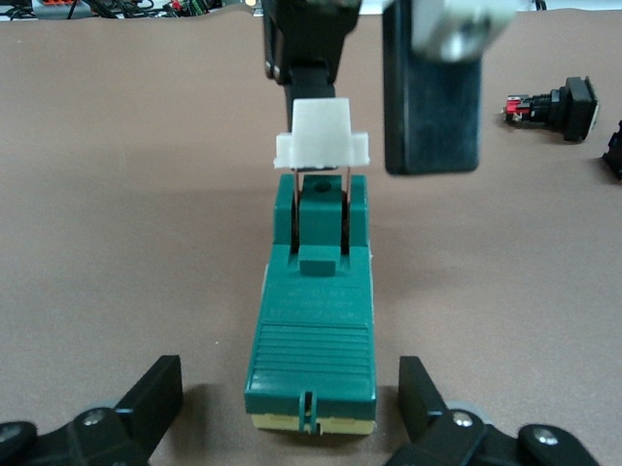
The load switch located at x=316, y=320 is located 4.3 centimetres from the end effector's fingertips.
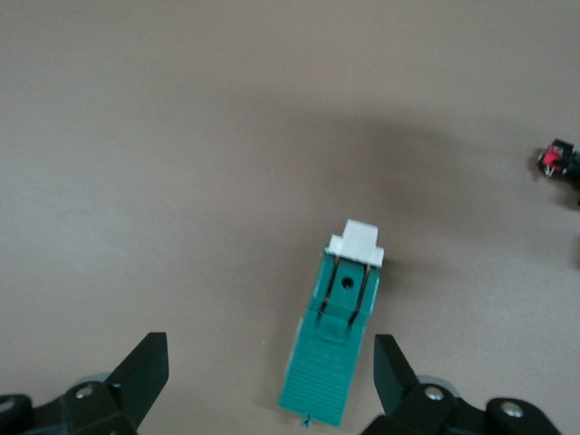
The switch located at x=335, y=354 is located 8.8 centimetres from the end effector's fingertips.
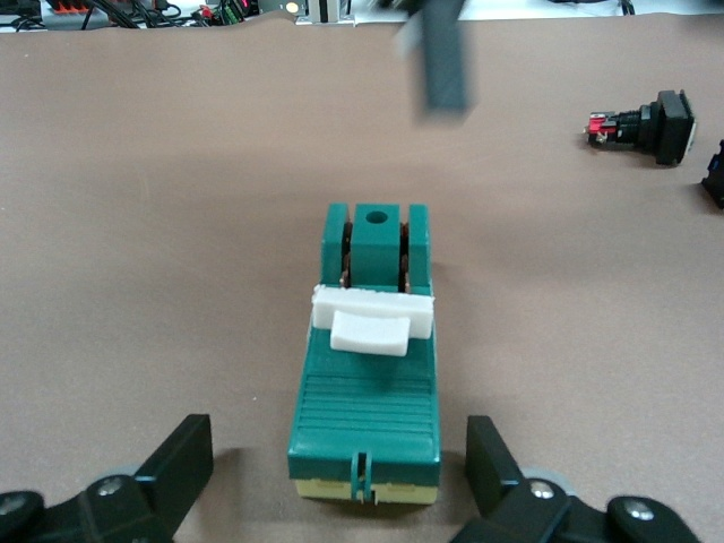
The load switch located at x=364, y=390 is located 4.2 centimetres from the end effector's fingertips.
